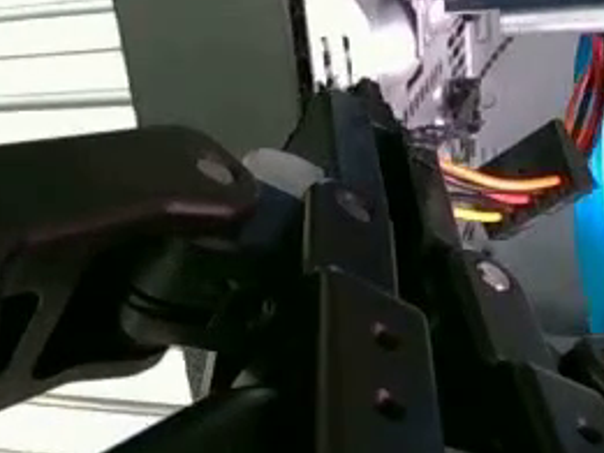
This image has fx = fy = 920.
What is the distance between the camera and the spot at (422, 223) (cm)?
Somewhere near 13.2 centimetres.
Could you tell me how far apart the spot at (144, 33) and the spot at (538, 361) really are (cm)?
Approximately 10.2 centimetres.
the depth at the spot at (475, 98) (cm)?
Approximately 29.9 centimetres.
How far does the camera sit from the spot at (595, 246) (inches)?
Estimated at 8.4 inches.
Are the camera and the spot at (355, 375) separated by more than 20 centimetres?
no
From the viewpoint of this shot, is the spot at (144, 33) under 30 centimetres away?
yes
